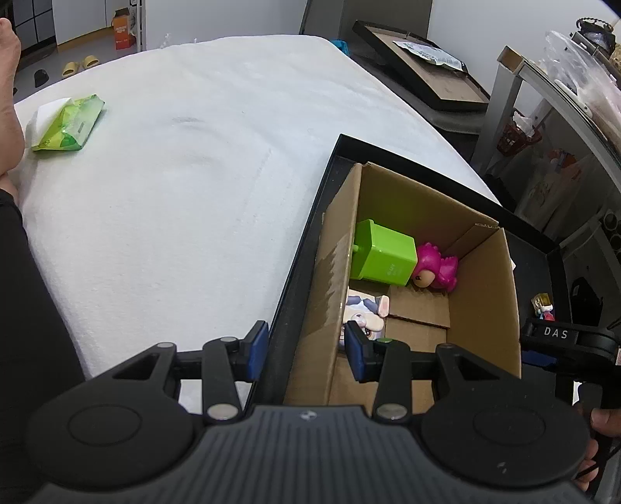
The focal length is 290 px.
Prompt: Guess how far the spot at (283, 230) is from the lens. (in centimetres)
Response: 27.7 centimetres

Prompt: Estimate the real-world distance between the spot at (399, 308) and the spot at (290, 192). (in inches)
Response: 6.5 inches

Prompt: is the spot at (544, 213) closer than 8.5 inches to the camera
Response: no

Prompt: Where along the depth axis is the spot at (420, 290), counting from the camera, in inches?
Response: 10.4 inches

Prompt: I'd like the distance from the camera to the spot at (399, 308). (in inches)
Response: 9.9 inches

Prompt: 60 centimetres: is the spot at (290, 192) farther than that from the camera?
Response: no

